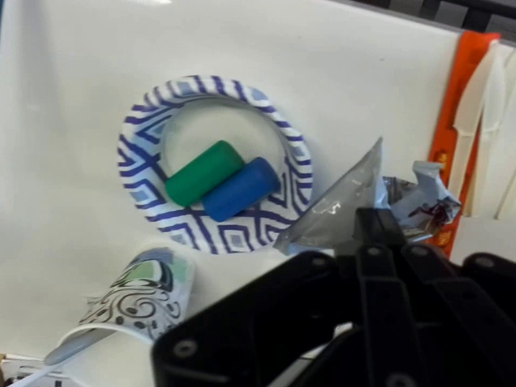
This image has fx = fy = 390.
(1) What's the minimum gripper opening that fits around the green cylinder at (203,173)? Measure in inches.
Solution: 1.1 in
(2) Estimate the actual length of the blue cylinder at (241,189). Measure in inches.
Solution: 2.6 in
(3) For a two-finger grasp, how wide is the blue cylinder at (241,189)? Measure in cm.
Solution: 2.9 cm
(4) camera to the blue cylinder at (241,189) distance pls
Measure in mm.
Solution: 317 mm
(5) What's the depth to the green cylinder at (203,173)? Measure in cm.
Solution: 31.1 cm
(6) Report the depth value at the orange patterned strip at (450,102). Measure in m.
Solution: 0.296 m
